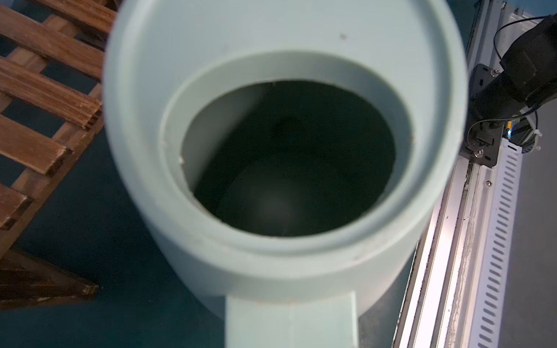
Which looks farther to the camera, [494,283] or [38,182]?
[494,283]

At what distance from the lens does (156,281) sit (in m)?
0.30

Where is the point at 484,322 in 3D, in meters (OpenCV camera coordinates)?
(0.281, 0.189, 0.303)

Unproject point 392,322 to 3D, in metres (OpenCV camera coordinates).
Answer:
(0.149, 0.181, 0.300)

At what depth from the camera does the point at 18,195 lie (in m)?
0.18

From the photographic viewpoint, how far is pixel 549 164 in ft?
1.30

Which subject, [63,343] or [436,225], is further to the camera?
[436,225]

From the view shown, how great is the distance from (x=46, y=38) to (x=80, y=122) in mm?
82

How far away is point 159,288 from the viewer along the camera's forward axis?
29.6 cm

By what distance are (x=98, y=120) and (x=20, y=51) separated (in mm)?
89

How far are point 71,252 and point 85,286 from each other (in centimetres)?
5.2

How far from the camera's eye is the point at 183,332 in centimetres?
28.2

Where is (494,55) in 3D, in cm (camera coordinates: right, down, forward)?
(42.2, -21.6, 46.2)

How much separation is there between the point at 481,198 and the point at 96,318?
543mm

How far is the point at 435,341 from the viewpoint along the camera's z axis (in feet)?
0.96

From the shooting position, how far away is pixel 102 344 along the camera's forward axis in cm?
27.4

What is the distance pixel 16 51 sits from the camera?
0.22 m

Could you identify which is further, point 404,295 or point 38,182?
point 404,295

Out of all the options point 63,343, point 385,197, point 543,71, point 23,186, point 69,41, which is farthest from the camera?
point 543,71

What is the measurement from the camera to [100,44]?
24.3 centimetres

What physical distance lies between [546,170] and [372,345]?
1.363 ft

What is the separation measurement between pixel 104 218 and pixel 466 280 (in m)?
0.49

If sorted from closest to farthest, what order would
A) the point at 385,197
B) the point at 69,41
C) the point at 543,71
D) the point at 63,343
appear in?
the point at 385,197
the point at 69,41
the point at 63,343
the point at 543,71
